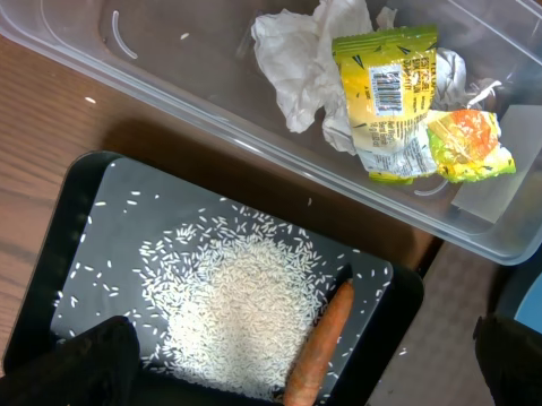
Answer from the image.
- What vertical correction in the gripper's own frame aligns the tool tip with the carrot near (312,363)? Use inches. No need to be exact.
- Down by 7 in
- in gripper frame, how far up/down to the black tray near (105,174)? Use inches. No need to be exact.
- Down by 1 in
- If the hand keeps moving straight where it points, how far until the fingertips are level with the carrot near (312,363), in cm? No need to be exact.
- Around 15 cm
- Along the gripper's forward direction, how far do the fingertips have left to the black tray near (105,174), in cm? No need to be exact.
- Around 18 cm
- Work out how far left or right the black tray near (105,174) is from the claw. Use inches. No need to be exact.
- Left by 6 in
